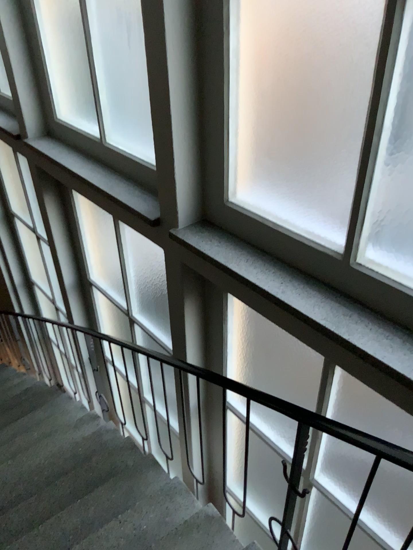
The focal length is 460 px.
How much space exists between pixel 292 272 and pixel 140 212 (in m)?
0.89

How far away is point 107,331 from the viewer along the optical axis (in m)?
3.68

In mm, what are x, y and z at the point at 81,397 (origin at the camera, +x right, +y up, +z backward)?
(-1073, -1114, -3959)

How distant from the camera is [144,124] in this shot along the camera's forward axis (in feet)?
7.60

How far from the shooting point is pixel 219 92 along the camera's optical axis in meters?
1.73

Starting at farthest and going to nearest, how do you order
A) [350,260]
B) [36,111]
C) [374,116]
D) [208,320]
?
[36,111], [208,320], [350,260], [374,116]

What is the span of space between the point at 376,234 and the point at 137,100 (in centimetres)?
139

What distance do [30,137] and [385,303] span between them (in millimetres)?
2663

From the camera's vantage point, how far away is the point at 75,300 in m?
3.87

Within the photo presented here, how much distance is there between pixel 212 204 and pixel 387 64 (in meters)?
0.96

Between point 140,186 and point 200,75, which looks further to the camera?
point 140,186

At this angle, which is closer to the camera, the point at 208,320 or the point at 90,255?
the point at 208,320

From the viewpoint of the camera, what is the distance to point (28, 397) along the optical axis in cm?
436

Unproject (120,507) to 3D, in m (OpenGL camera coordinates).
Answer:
(-0.45, -1.27, -2.43)

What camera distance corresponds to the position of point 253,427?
8.09ft

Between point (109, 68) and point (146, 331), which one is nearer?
point (109, 68)

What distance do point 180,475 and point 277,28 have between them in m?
2.53

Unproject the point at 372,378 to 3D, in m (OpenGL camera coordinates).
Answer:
(0.53, -0.35, -1.45)

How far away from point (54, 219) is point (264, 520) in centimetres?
254

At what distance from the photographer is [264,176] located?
1.77 metres

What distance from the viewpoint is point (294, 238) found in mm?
1694

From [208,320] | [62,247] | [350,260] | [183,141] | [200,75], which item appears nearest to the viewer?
[350,260]

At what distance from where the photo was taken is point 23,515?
261 cm
